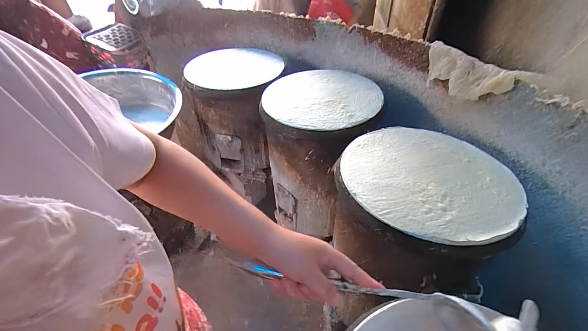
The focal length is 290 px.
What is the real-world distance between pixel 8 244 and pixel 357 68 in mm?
1076

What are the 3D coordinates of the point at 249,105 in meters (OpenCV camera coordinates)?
(-0.160, -0.215, 1.030)

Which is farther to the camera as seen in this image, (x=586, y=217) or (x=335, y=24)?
(x=335, y=24)

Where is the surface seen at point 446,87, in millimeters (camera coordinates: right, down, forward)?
(459, -234, 856)

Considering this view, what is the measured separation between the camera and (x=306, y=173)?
0.89 metres

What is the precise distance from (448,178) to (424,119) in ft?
1.40

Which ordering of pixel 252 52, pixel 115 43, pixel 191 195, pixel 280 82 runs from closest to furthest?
pixel 191 195, pixel 280 82, pixel 252 52, pixel 115 43

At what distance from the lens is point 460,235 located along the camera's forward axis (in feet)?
1.66

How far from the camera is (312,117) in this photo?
2.667 feet

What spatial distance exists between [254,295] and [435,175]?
3.194ft

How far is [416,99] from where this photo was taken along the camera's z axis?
98.6 centimetres

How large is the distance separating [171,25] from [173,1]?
32.04 inches

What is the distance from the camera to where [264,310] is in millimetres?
1227

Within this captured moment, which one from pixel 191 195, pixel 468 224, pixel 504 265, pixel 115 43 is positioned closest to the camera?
pixel 191 195

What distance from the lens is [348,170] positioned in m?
0.65

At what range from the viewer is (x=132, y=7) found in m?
2.09

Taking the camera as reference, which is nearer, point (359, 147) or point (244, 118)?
point (359, 147)

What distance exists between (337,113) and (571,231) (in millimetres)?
603

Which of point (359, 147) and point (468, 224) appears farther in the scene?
point (359, 147)

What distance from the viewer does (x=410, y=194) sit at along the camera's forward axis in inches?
22.91

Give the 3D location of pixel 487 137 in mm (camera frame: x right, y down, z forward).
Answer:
(542, -78, 800)

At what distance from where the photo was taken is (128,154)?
0.27 metres

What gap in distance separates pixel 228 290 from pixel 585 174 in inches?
49.34
